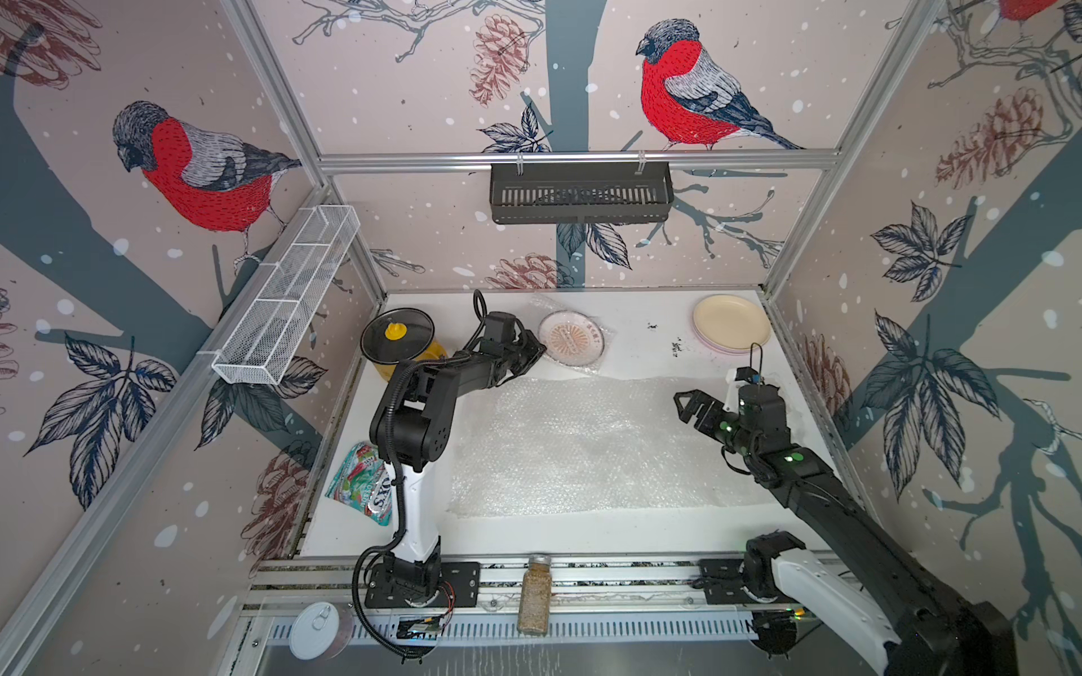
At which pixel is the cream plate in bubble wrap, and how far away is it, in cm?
(725, 320), 113.8 cm
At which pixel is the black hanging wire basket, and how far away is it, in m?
(641, 192), 0.958 m
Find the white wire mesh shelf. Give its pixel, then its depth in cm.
(260, 350), 70.8 cm
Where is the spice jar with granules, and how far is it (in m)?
(533, 615), 0.673 m
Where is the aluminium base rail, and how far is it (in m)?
(599, 601), 0.733 m
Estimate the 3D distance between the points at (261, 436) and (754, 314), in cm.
121.6
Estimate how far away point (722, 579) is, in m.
0.744
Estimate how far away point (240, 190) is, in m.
0.757
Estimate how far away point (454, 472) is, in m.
0.863
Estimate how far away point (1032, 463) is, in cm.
56.4
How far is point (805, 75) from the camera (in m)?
0.831
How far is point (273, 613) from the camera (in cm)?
72.7
